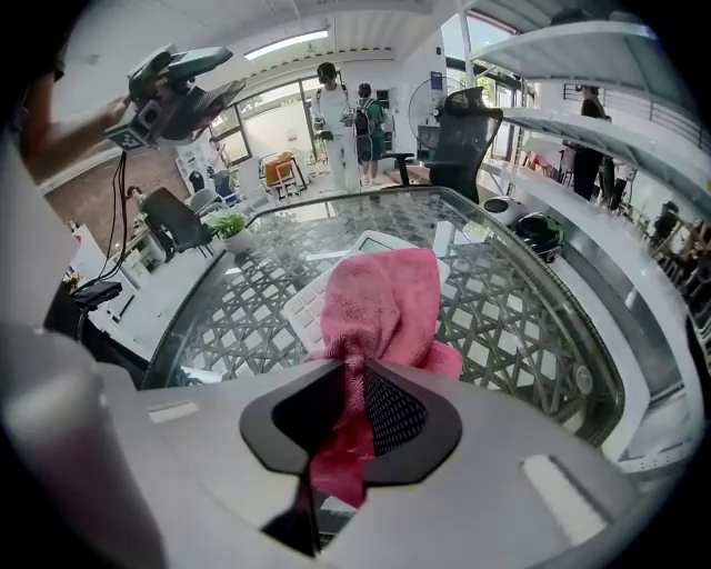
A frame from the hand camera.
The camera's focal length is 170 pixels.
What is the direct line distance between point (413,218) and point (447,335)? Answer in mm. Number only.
272
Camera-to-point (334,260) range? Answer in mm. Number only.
275
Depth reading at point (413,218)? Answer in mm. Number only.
349
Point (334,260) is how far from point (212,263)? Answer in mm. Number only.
286
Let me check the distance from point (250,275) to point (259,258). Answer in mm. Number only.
50
